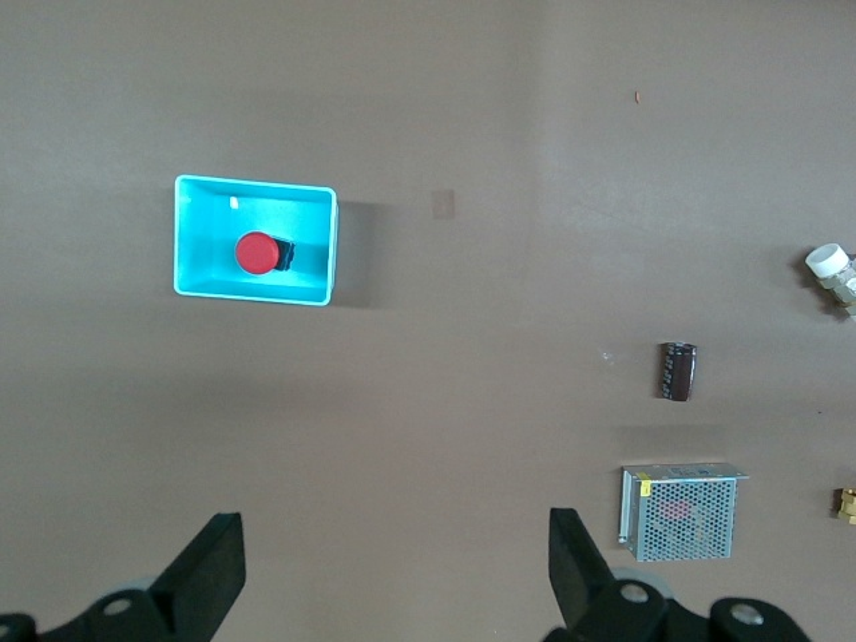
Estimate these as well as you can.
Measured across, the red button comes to 0.04 meters.
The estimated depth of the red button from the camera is 0.47 meters.
